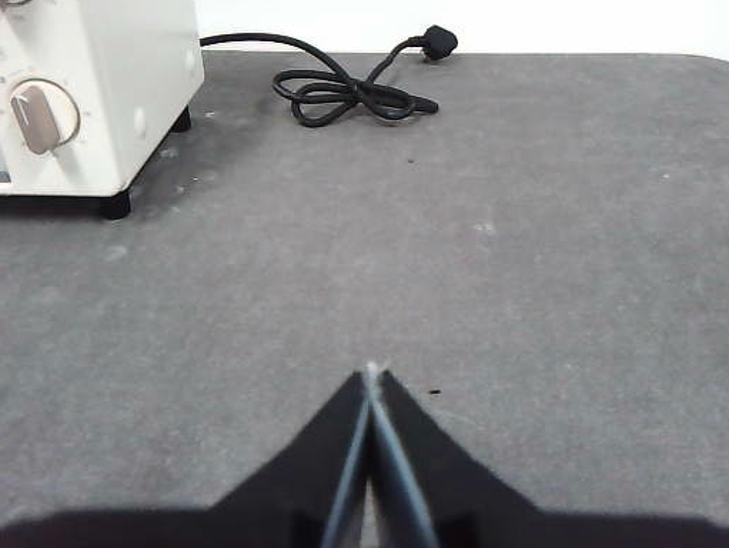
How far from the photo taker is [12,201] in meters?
0.432

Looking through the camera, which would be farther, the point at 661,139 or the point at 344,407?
the point at 661,139

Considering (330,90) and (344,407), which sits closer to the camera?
(344,407)

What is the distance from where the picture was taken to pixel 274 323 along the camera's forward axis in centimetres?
33.2

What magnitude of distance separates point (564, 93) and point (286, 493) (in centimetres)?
61.3

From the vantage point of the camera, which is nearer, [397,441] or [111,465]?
[397,441]

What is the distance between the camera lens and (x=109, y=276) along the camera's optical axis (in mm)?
365

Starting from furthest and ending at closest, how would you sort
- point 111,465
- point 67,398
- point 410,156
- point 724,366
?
point 410,156
point 724,366
point 67,398
point 111,465

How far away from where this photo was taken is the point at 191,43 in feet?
1.680

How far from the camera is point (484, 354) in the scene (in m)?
0.314

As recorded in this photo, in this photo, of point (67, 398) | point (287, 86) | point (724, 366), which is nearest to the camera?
point (67, 398)

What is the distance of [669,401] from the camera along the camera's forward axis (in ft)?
0.949

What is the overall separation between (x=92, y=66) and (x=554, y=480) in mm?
302

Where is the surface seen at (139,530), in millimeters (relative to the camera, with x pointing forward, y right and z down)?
(55, -19, 22)

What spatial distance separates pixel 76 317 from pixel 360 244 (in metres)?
0.163

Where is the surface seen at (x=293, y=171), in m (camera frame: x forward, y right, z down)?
(0.480, -0.053, -0.076)

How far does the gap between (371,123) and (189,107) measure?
0.551ft

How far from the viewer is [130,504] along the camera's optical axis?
24.5 cm

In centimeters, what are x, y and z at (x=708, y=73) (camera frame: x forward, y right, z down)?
(68.0, 36.7, -21.4)

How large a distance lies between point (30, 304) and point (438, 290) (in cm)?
21.7

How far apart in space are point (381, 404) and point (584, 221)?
34.4cm

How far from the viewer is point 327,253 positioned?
1.272 ft

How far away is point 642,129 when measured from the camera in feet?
1.809
